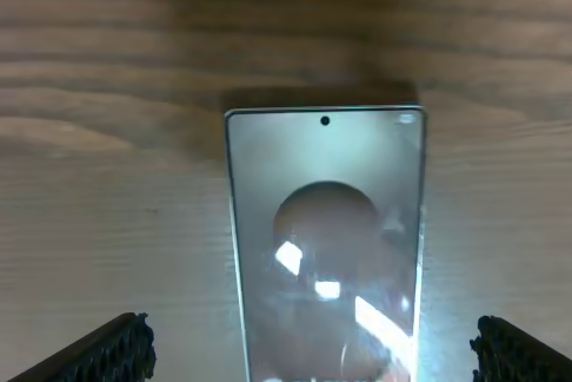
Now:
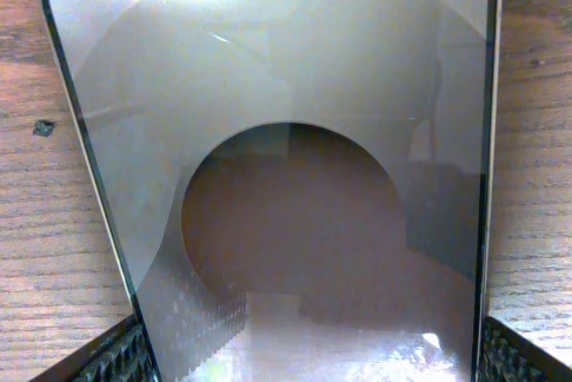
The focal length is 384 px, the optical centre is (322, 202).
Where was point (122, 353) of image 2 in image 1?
on the gripper
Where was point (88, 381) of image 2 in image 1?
on the gripper
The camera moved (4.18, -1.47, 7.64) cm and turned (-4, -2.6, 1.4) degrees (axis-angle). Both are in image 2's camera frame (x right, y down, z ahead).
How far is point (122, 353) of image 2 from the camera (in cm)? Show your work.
Match in image 1: it moves with the camera, so can't triangulate
Estimated depth ≈ 8.0 cm
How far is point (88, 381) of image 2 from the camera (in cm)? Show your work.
Match in image 1: it moves with the camera, so can't triangulate
Estimated depth ≈ 6.9 cm
